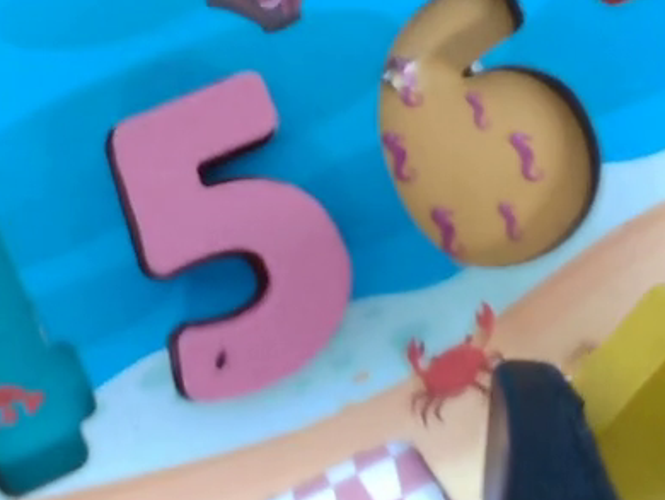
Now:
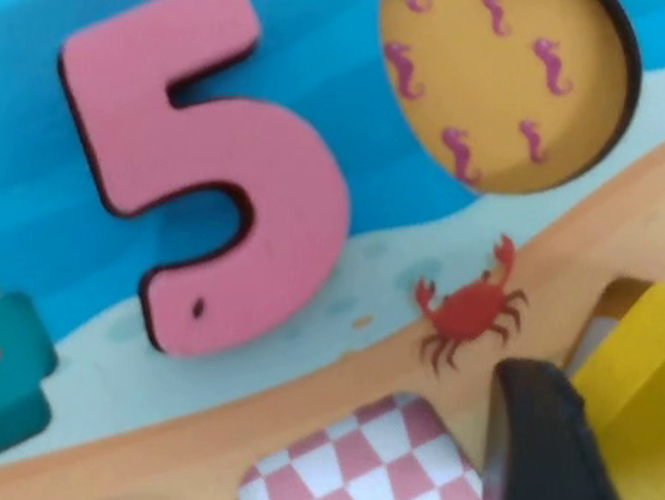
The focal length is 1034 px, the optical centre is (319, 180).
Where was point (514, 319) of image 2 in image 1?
[491, 376]
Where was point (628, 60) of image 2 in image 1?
[590, 153]
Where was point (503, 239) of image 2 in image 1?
[484, 307]
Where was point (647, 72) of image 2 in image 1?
[605, 163]
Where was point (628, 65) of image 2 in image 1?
[590, 157]
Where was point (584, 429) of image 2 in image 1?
on the gripper
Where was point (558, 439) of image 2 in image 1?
on the gripper
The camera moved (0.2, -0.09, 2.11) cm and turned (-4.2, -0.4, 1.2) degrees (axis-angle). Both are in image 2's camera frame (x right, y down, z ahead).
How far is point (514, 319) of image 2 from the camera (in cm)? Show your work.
Same point in image 1: (491, 376)
Lens distortion: small
Without the rotation = (491, 376) rotated by (4.2, 0.4, -1.2) degrees = (500, 295)
Disparity in y = 295 − 319 = -24 px
Pixels from centre = 295 − 180 = 115 px
Depth = (focal length × move down − pixels from centre × move ahead) / disparity = (1034 × (-0.09) − 115 × 2.11) / (-24) = (-93.06 − 242.65) / (-24) = -335.71 / (-24) = 14.0 cm
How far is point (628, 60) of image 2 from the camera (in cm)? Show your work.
Same point in image 1: (590, 153)
Lens distortion: small
Without the rotation = (590, 153) rotated by (4.2, 0.4, -1.2) degrees = (598, 71)
Disparity in x = 598 − 628 = -30 px
Pixels from centre = 598 − 319 = 279 px
Depth = (focal length × move right − pixels from centre × move ahead) / disparity = (1034 × 0.2 − 279 × 2.11) / (-30) = (206.8 − 588.69) / (-30) = -381.89 / (-30) = 12.7 cm
